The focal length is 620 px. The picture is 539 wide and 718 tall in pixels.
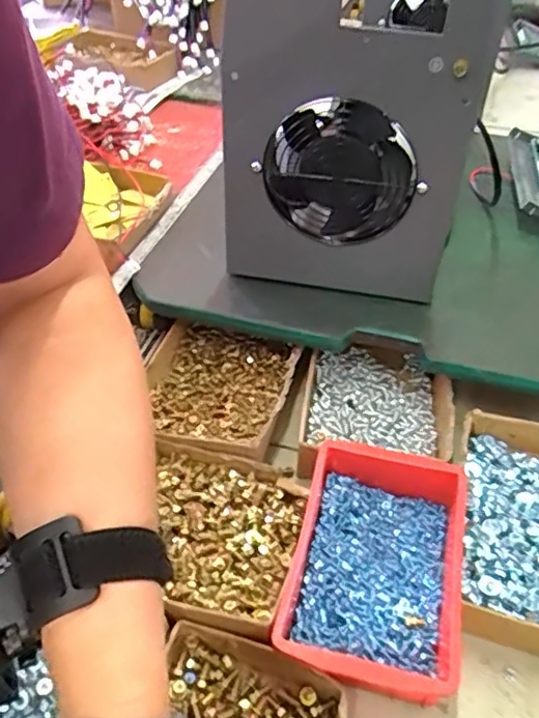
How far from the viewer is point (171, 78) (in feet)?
3.799

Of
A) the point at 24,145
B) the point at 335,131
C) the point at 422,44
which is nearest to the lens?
the point at 24,145

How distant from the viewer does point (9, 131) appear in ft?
0.782

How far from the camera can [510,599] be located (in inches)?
19.37

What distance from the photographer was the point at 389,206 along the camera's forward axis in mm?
611

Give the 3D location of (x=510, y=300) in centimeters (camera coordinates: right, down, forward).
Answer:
(28.0, -6.7, 71.9)

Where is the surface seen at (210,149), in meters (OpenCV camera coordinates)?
(-0.094, -0.338, 1.009)

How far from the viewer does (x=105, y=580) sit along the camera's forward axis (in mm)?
243

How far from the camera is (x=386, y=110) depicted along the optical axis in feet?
1.836

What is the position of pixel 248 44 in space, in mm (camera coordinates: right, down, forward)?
(-18, -269, 533)

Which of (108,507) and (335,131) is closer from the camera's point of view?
(108,507)

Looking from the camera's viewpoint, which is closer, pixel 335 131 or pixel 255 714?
pixel 255 714

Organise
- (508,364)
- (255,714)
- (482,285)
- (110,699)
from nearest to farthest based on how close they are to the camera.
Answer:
1. (110,699)
2. (255,714)
3. (508,364)
4. (482,285)

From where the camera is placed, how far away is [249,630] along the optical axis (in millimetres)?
464

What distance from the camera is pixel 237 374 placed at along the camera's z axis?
2.286 feet

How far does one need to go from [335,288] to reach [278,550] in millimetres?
312

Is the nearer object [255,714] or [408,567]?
[255,714]

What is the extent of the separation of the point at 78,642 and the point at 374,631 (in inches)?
12.34

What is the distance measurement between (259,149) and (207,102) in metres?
0.598

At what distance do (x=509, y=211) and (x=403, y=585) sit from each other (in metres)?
0.524

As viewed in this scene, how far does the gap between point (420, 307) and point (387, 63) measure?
0.260m

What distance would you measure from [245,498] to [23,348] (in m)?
0.322

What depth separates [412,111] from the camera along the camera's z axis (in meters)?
0.547
